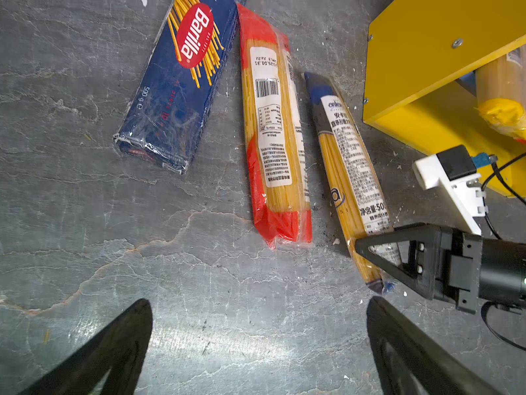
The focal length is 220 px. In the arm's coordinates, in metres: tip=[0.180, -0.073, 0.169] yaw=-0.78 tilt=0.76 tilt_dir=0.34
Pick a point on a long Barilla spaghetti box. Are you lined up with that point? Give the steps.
Long Barilla spaghetti box: pixel (178, 86)
Spot straight below the gripper: (199, 267)
Gap right in the picture ≈ -0.036 m
Gap up in the picture ≈ 0.171 m
Picture right, in the arm's axes = (cos(yaw), sin(yaw)) = (cos(-0.78), sin(-0.78)) = (0.711, -0.703)
Picture up, in the arm's axes = (-sin(yaw), cos(yaw)) = (0.703, 0.711)
Move = gap right × picture right + gap up × picture up = -0.036 × (0.711, -0.703) + 0.171 × (0.703, 0.711) = (0.095, 0.147) m
Goal = tip + move = (0.180, -0.073) + (0.095, 0.147) = (0.275, 0.074) m
Distance to move = √(0.095² + 0.147²) = 0.175 m
Lined up (within 0.02 m)? 0.175 ≥ 0.02, so no
